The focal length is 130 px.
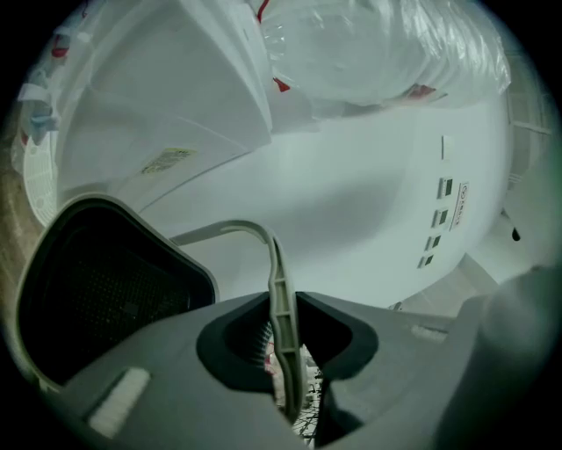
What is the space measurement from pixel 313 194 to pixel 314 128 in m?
0.154

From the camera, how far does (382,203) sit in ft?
1.087

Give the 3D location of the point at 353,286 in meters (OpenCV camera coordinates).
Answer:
(0.309, 0.269, 0.505)

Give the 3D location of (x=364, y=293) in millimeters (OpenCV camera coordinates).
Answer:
(400, 334, 538)

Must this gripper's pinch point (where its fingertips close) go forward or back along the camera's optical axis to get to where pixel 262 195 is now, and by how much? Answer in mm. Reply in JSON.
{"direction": "forward", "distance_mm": 213}

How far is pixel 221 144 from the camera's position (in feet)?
0.505

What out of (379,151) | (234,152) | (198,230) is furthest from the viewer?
(198,230)

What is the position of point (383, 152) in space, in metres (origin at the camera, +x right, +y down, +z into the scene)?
(0.259, -0.187, 0.265)

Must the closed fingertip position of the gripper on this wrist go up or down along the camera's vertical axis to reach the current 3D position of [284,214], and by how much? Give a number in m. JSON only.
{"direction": "up", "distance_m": 0.083}

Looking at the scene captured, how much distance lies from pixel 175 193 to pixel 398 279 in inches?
38.08

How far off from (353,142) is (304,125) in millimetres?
123

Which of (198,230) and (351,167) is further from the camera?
(198,230)

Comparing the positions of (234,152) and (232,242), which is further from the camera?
(232,242)

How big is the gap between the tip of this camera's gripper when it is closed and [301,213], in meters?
0.254

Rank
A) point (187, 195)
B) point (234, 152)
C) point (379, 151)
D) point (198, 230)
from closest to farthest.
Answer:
point (234, 152)
point (379, 151)
point (187, 195)
point (198, 230)

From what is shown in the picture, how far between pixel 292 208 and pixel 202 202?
0.247 metres

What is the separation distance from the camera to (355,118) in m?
0.232

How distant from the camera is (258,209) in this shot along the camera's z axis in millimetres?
340

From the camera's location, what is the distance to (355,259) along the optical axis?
16.86 inches

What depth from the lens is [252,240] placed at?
38.8cm

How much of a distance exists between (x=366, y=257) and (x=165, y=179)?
0.608m

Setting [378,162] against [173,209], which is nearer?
[378,162]

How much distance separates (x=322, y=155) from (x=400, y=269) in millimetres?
613

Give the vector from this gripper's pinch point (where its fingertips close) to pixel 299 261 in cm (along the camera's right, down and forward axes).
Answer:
(4.7, 6.6, 31.6)

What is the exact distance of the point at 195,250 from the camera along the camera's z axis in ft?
1.341

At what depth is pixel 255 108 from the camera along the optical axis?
0.092 meters

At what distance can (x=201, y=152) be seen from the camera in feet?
0.492
